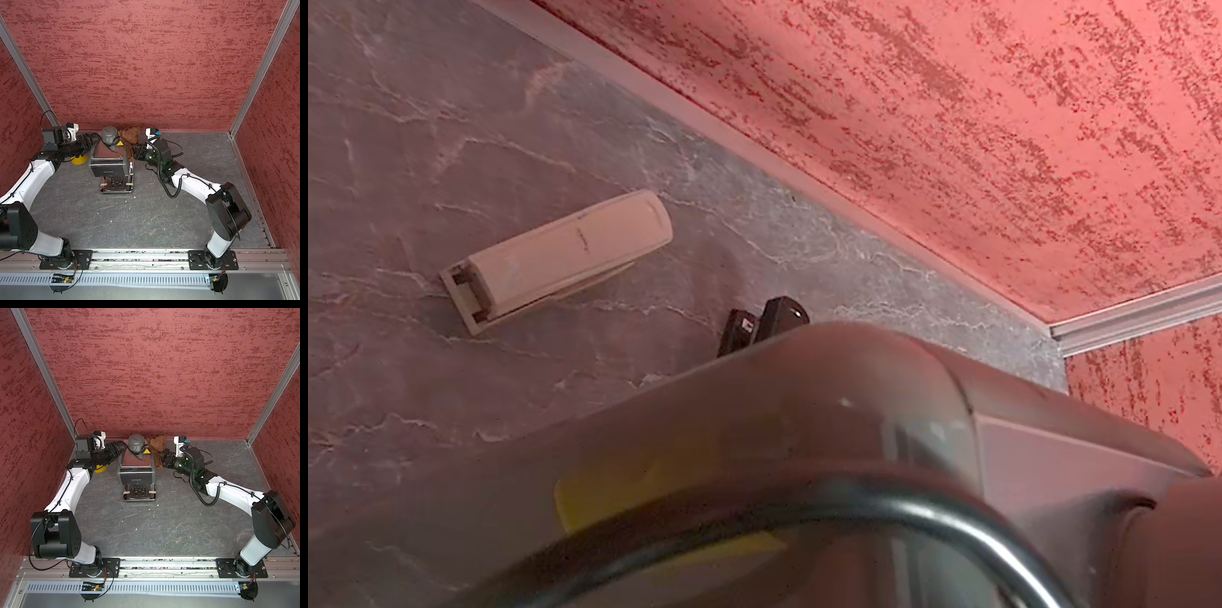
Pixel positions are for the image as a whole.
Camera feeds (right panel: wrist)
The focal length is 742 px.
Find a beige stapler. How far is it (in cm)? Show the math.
Pixel: (556, 264)
Edges: (453, 304), (667, 209)
Size in the image = sqrt((667 - 453)**2 + (304 - 209)**2) = 234 px
Actual size ~ 10.6 cm
Depth = focal length * actual size / size in the image = 742 * 10.6 / 234 = 33.6 cm
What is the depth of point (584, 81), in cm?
41.5
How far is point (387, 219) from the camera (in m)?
0.313
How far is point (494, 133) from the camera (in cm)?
36.2
